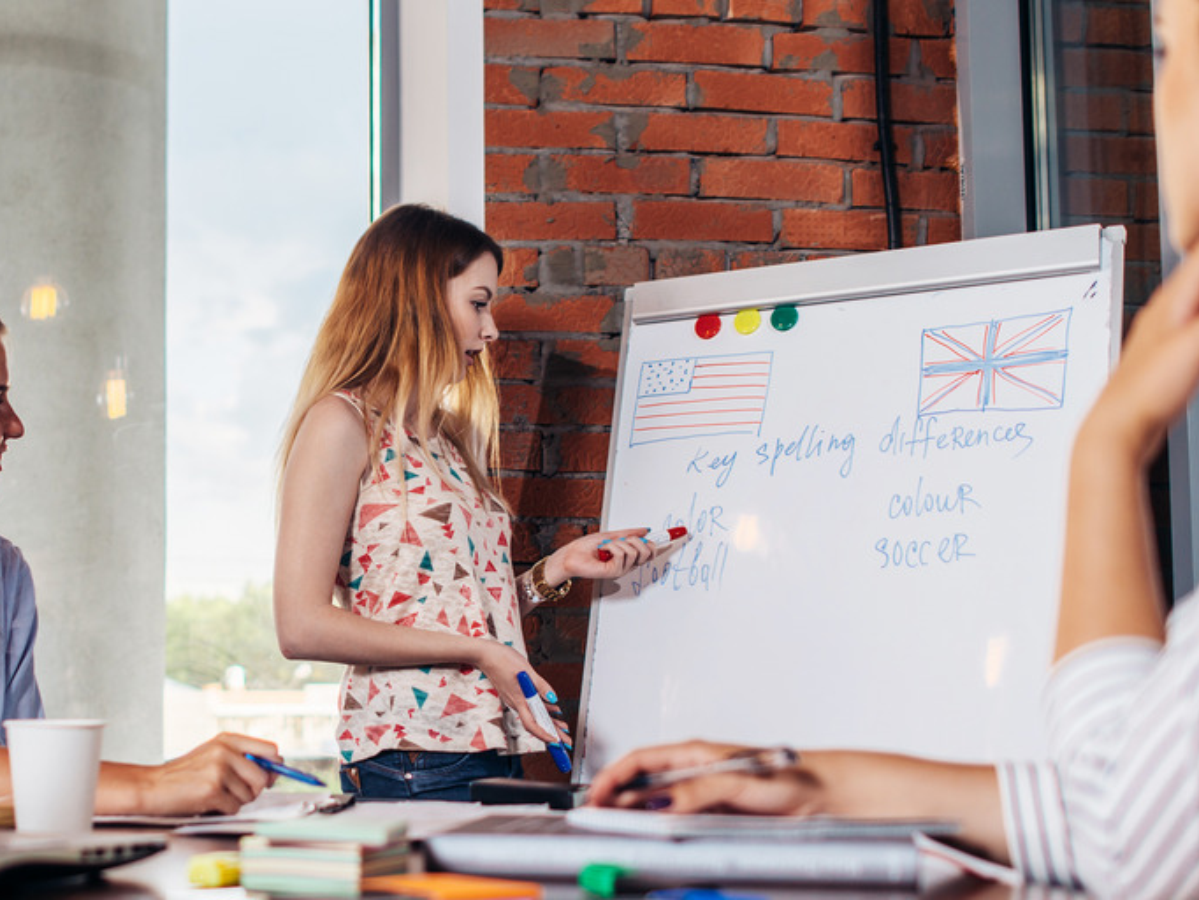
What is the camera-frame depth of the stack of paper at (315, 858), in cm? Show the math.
Edges: (239, 858), (412, 858)
Actual size across the line of sight ≈ 10.2 cm
Apparent size = 412 − 239 = 173 px
Focal length ≈ 1330 px
Distance from the camera = focal length × actual size / apparent size = 1330 × 10.2 / 173 = 78.4 cm
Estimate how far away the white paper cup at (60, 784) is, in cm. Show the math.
Edges: (54, 718), (54, 836)
Actual size across the line of sight ≈ 8.6 cm
Apparent size = 836 − 718 = 118 px
Distance from the camera = focal length × actual size / apparent size = 1330 × 8.6 / 118 = 96.9 cm
